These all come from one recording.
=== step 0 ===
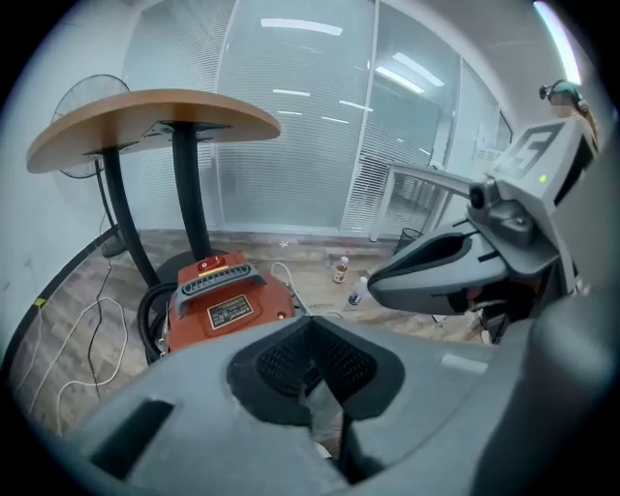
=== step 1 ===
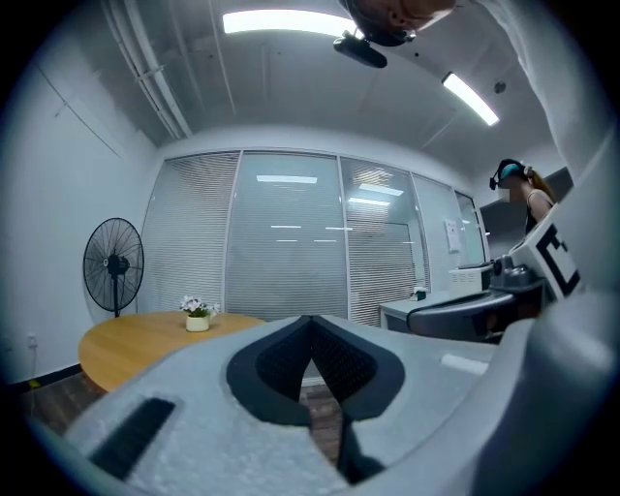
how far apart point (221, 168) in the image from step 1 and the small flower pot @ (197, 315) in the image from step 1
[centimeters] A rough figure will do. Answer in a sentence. They're about 141 centimeters apart.
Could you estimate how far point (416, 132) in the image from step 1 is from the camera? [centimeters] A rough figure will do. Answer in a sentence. It's 192 centimeters away.
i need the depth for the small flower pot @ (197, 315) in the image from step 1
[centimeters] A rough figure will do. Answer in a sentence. That's 61 centimeters.
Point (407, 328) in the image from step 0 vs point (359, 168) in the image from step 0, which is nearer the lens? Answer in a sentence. Point (407, 328) in the image from step 0 is nearer.
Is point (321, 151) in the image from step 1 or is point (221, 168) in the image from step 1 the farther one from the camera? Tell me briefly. Point (321, 151) in the image from step 1, I'd say.
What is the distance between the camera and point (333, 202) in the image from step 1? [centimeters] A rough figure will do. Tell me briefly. About 141 centimeters.
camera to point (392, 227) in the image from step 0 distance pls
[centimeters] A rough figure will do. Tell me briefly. About 143 centimeters.
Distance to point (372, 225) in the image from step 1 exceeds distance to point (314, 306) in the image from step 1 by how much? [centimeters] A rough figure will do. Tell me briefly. Just about 24 centimeters.
